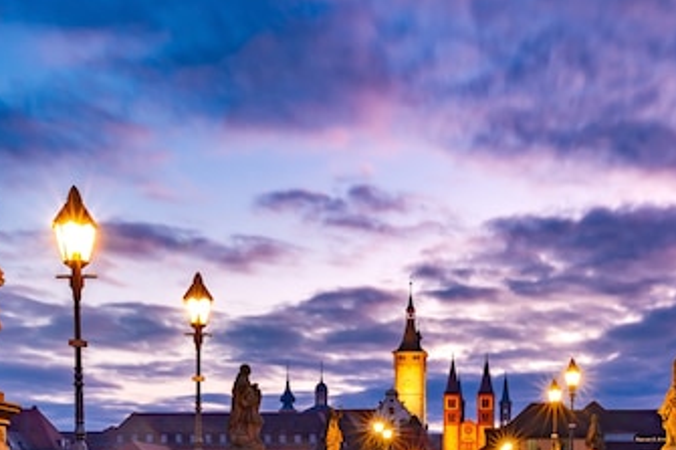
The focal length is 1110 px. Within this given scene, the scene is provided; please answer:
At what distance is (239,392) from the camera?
1220 inches

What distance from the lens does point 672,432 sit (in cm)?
2595

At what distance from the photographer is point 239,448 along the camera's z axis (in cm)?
3083

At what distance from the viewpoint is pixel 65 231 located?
48.6ft

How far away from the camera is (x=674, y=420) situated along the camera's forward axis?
1018 inches

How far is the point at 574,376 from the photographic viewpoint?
31741mm

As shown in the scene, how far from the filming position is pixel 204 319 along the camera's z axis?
66.0ft
